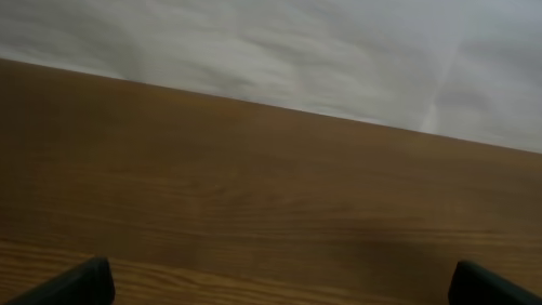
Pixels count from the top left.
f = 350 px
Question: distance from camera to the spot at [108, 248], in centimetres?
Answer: about 31.3 centimetres

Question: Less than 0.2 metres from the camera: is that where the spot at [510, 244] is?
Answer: no

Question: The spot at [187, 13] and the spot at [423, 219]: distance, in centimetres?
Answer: about 46.7 centimetres

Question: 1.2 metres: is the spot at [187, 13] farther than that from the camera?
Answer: no

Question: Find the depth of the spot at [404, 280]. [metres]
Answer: about 0.334 metres

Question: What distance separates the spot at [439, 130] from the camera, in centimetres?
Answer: about 65.3 centimetres

